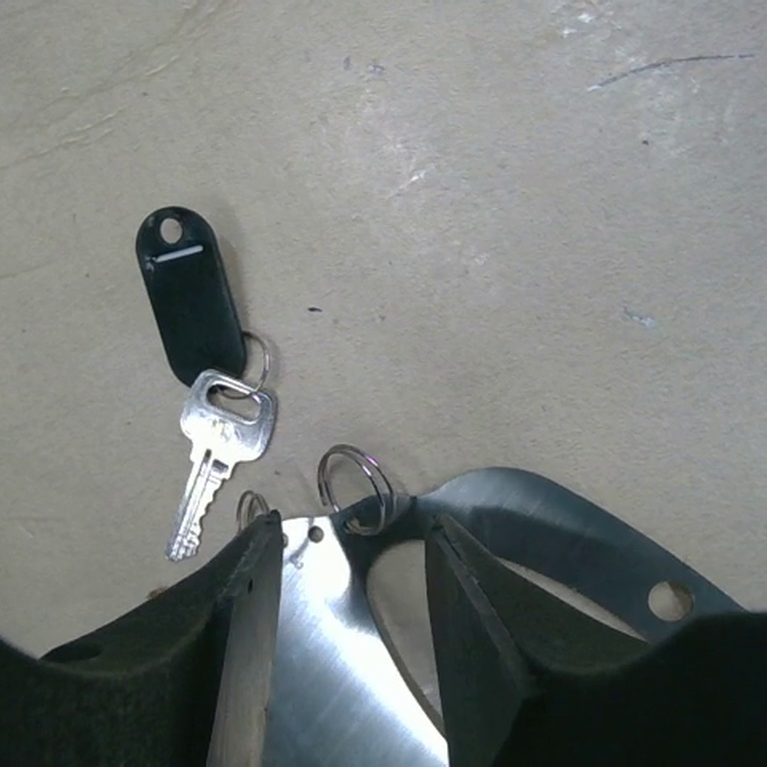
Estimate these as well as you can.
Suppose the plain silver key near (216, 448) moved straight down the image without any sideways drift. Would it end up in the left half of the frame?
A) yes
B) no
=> A
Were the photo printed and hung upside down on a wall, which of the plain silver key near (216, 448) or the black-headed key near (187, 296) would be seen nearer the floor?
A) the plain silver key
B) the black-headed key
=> B
